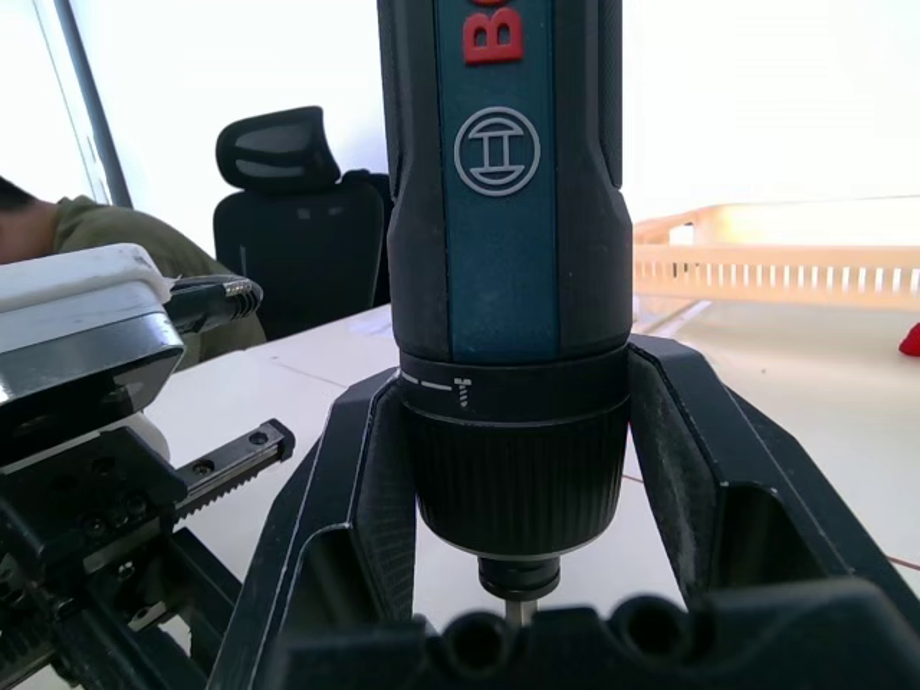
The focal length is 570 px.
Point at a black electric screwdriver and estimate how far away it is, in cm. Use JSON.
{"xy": [512, 233], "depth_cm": 7.6}
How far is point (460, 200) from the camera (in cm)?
7.6
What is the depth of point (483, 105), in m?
0.07
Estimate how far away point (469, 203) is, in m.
0.08
